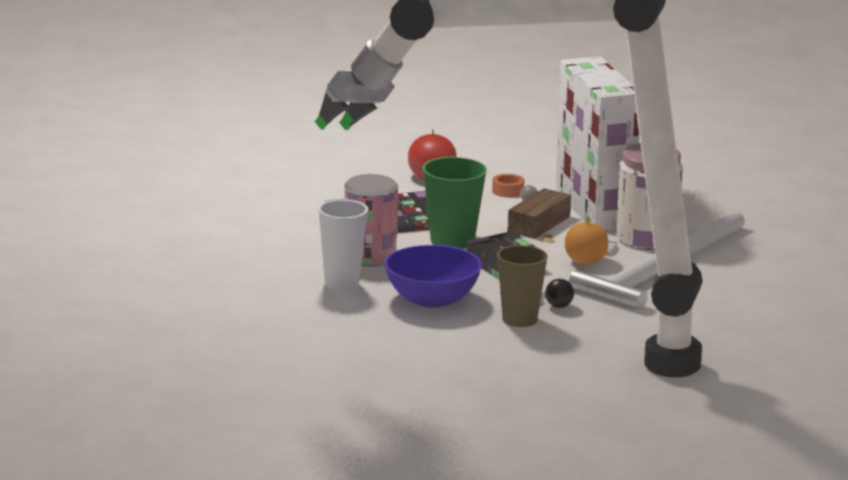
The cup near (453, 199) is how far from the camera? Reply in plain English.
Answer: 5.02m from the camera.
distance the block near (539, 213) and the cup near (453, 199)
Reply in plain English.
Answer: Straight line: 0.14m.
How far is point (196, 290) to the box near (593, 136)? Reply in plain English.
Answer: It comes to 0.61m.
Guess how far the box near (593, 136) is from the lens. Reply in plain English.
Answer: Somewhere near 5.10m.
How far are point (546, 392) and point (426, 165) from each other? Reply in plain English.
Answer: Somewhere around 0.53m.
